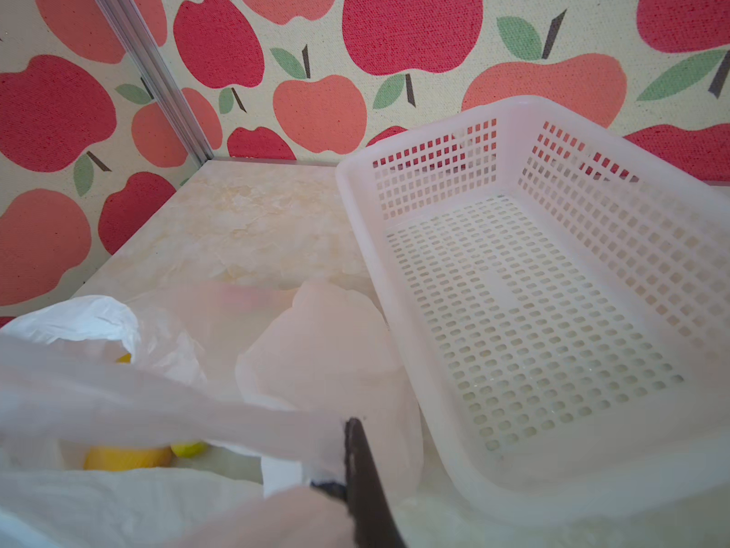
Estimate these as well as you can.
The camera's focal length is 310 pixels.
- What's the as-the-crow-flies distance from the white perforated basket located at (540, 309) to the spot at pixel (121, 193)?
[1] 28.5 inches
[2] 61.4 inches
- [1]
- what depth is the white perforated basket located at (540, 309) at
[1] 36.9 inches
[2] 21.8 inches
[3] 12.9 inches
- [3]
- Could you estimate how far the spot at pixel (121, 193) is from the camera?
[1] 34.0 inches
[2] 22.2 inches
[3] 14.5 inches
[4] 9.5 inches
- [2]
